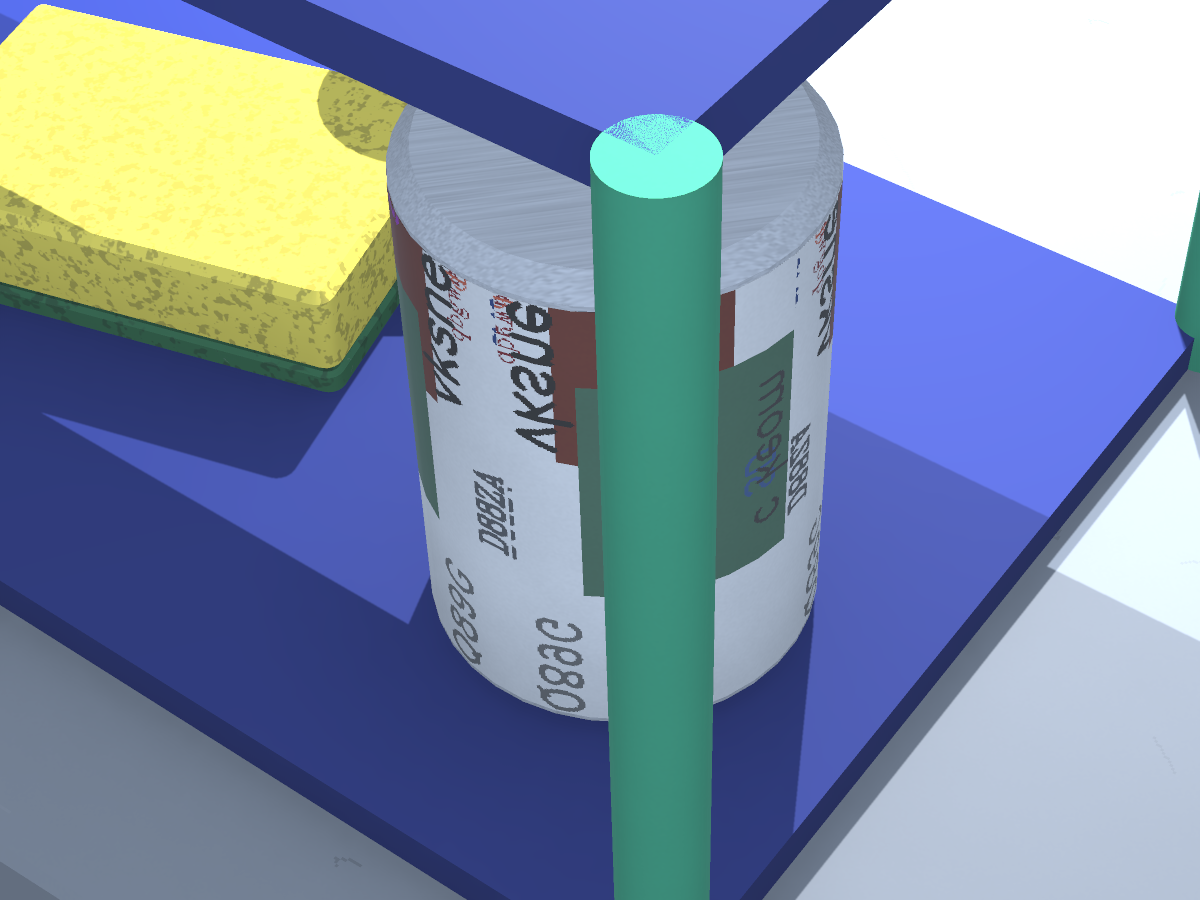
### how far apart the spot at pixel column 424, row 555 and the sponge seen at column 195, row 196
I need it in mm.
It comes to 96 mm.

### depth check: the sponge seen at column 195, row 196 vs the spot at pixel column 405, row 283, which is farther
The sponge seen at column 195, row 196 is the farther one.

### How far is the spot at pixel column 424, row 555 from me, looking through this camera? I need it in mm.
I'd say 469 mm.

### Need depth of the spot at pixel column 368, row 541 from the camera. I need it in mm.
The depth is 472 mm.

